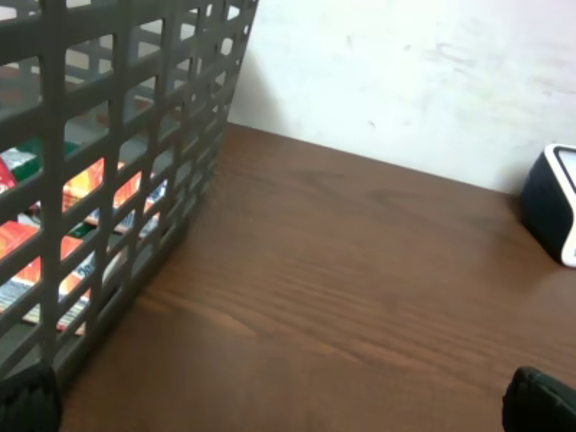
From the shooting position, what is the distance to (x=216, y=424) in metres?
0.256

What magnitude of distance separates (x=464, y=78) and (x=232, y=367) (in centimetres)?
42.3

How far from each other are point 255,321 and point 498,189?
1.371 feet

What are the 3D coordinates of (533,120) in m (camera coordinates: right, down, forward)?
(0.286, -0.112, 0.552)

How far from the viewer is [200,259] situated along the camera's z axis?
14.55 inches

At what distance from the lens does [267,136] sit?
0.595 meters

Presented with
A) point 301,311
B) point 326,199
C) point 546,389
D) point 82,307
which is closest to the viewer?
point 546,389

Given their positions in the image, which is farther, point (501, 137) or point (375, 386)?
point (501, 137)

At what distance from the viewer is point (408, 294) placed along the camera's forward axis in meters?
0.388

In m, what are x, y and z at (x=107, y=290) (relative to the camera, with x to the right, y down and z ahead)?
(-0.102, 0.042, 0.260)

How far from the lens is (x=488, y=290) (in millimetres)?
417

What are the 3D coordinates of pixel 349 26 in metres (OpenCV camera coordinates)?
(0.067, -0.209, 0.522)

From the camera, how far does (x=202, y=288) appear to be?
1.121ft

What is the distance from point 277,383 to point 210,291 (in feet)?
0.291

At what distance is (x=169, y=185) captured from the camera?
11.42 inches

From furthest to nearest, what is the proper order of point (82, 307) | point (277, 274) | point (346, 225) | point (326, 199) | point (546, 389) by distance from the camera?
point (326, 199)
point (346, 225)
point (277, 274)
point (82, 307)
point (546, 389)

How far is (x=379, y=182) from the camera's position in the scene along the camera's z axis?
1.810ft

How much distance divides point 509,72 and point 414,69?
0.341ft

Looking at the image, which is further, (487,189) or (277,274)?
(487,189)

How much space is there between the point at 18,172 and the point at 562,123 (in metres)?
0.564

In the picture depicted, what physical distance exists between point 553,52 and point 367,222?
0.279m

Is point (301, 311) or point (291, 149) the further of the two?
point (291, 149)

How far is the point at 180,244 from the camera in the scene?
38.0 cm
